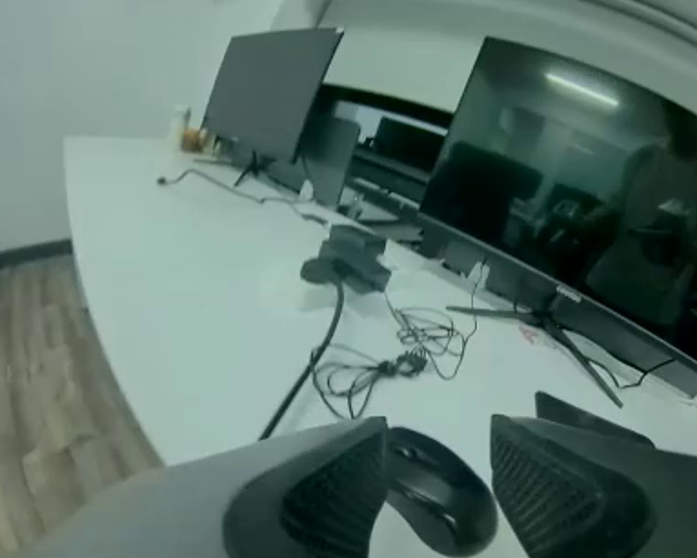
ok so pixel 497,324 and pixel 656,179, which one is further away from the camera in this shot Answer: pixel 497,324
Not the pixel distance, the real one: how far is pixel 659,102 from pixel 505,180 in cm? Digits only. Answer: 28.5
how far pixel 656,179 from pixel 543,69
Give it in cm. Digits only. Answer: 25.2
Please tell me the depth of pixel 446,373 as seen from the camera. Give it in cm. Digits only. Answer: 29.8
What is the depth value of pixel 659,102 in cm? Digits only. Answer: 19.1
Pixel 497,324 and pixel 446,373: distance in cm? Digits only. Answer: 20.6
How far away from the viewer does pixel 543,69 sit in cm? Digits only. Answer: 30.0
